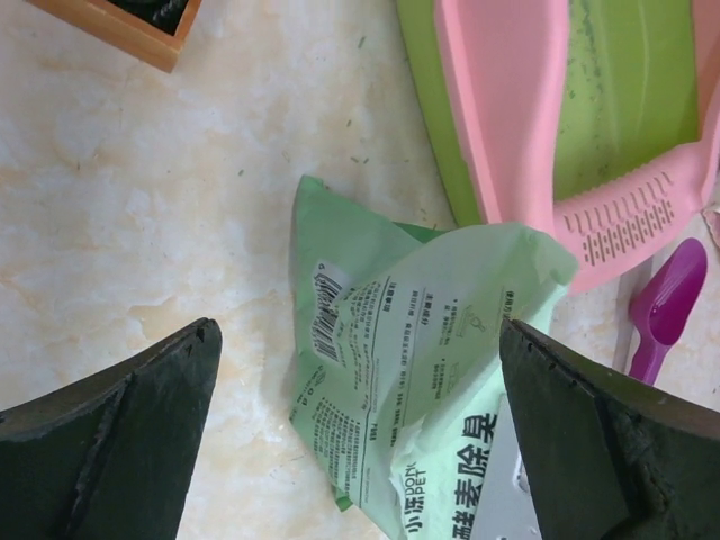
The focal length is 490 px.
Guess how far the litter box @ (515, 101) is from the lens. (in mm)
307 mm
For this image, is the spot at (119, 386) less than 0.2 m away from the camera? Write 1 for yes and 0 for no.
1
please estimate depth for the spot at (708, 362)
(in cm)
65.9 cm
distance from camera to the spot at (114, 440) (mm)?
85 mm
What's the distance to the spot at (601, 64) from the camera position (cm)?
49.6 cm
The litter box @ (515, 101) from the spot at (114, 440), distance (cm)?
29.7 cm
